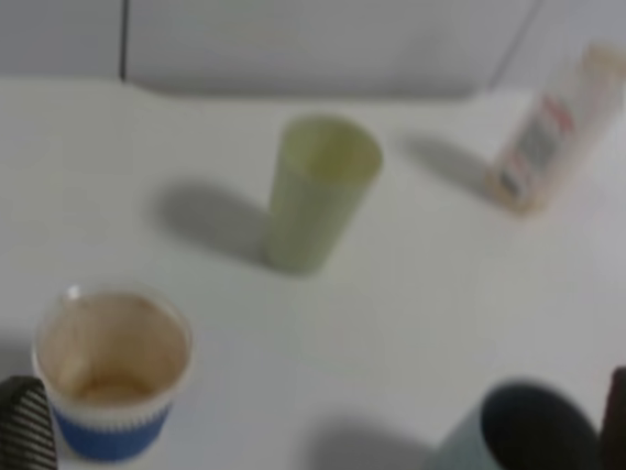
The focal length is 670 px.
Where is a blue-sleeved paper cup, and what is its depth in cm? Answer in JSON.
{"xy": [111, 354], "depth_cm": 35.6}
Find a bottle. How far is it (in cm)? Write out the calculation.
Pixel: (580, 101)
Opposite edges: (534, 105), (589, 147)
Apparent size = sqrt((589 - 534)**2 + (147 - 105)**2) = 69 px
Actual size ~ 5.2 cm
Depth = focal length * actual size / apparent size = 670 * 5.2 / 69 = 50.5 cm
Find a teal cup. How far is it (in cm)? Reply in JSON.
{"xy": [519, 461], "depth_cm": 36.7}
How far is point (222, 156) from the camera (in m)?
0.556
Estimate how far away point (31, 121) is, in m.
0.540
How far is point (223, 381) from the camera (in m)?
0.413
